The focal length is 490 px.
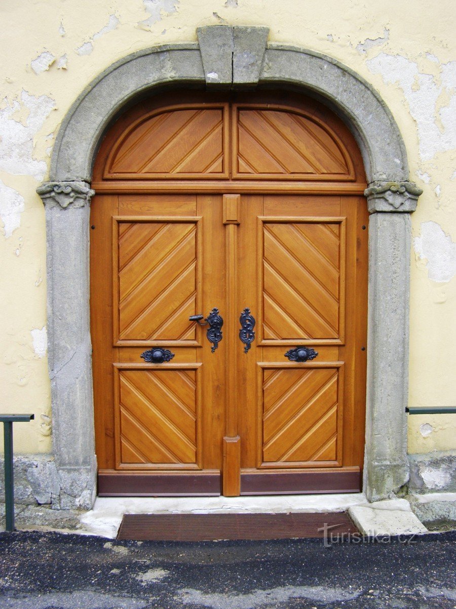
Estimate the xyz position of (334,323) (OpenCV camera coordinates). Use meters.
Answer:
(0.82, 0.15, 3.77)

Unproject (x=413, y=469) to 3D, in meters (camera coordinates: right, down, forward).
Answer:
(1.37, 1.22, 3.61)

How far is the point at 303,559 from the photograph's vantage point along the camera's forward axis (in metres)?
3.01

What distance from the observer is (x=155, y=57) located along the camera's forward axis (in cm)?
342

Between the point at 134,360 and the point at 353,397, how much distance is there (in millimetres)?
1710

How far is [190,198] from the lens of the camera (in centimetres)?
369

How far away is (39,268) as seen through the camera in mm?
3484

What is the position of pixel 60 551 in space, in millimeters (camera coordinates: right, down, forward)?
(-1046, 1539, 3053)

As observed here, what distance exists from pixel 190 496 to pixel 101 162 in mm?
2602

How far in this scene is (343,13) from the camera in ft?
11.4

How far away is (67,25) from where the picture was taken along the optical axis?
340 centimetres

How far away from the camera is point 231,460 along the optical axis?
12.2ft

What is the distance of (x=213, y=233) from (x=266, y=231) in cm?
40

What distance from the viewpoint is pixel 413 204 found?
3.52 m

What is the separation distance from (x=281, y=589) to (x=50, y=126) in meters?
3.30

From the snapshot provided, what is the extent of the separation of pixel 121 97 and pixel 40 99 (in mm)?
568

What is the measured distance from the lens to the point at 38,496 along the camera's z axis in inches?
138

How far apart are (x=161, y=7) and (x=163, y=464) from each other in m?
3.32
